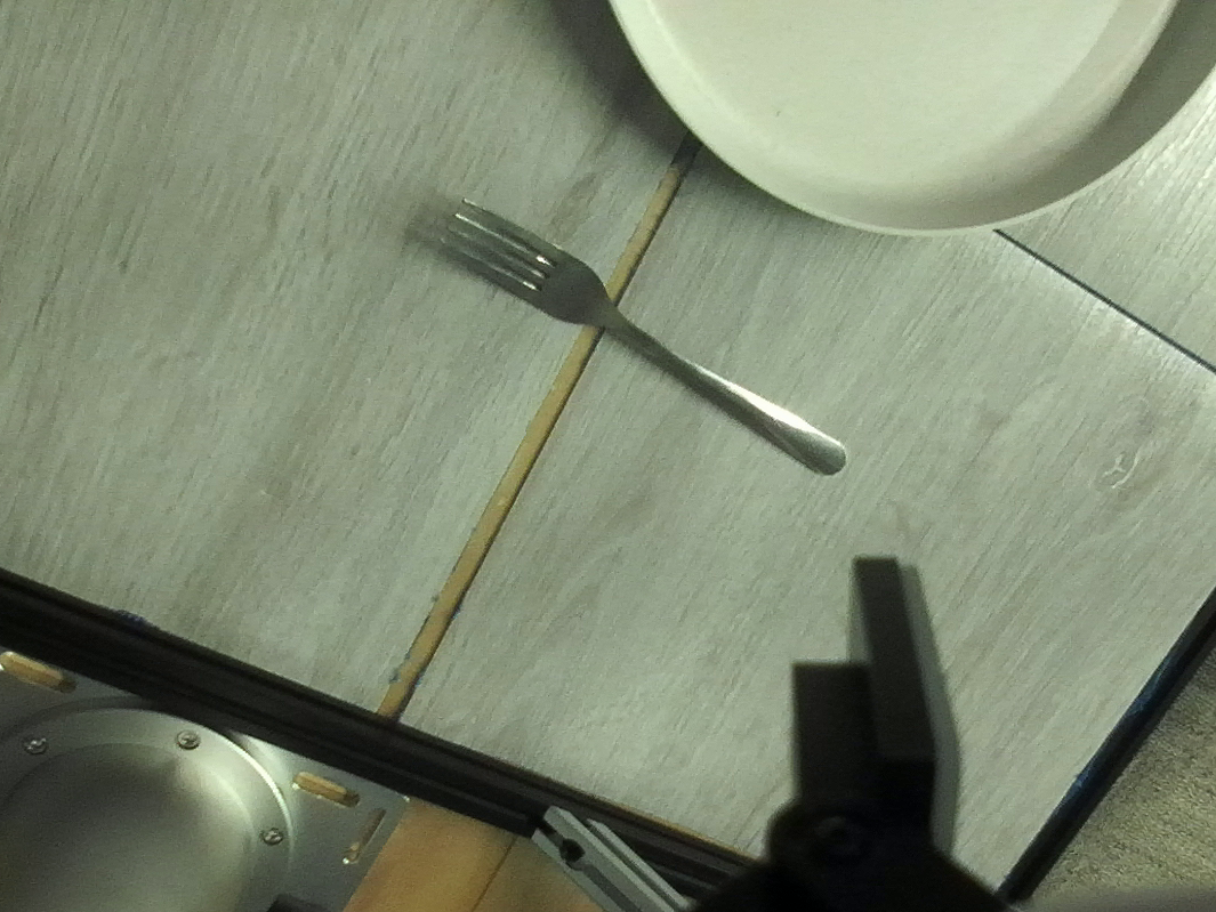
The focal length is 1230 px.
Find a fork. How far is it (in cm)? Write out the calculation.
Position in the image: (536, 272)
Edge pixels: (448, 220), (846, 453)
Size in the image = √((846 − 448)² + (453 − 220)²) = 461 px
True size ≈ 17.8 cm
Depth = focal length × true size / size in the image = 1230 × 17.8 / 461 = 47.5 cm
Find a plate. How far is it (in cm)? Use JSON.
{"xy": [924, 118], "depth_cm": 45.9}
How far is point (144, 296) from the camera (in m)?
0.436
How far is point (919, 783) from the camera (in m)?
0.110
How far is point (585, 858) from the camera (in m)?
0.526
